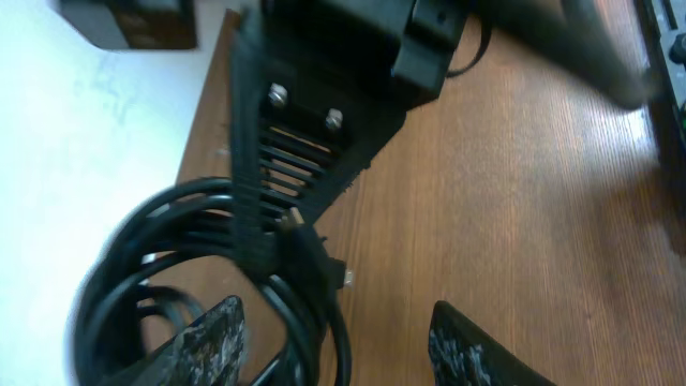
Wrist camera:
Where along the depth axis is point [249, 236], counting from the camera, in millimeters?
around 126 mm
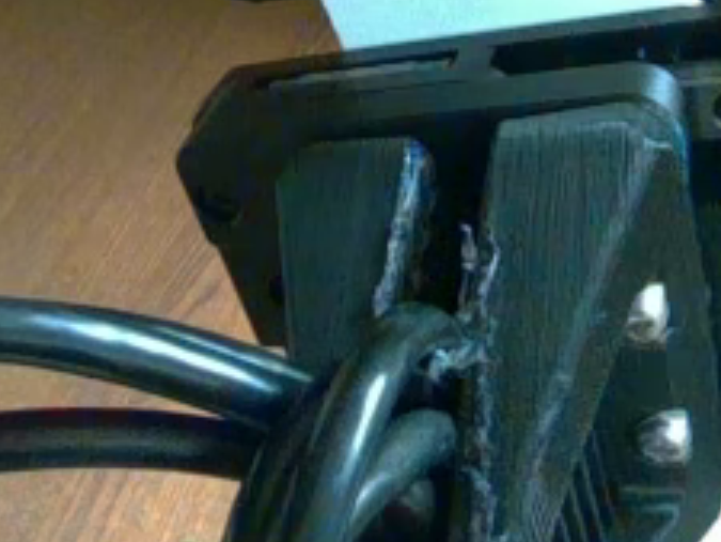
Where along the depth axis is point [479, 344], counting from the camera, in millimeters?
around 114 mm
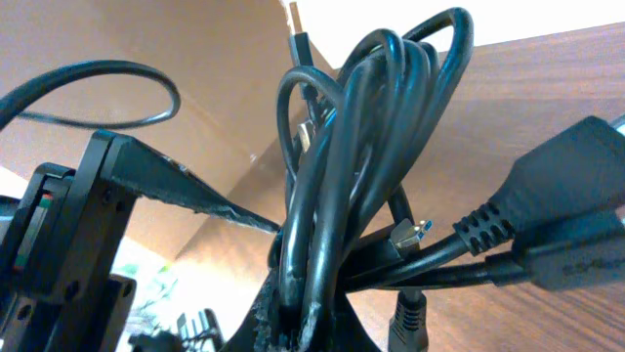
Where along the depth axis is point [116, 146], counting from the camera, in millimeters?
around 133 mm
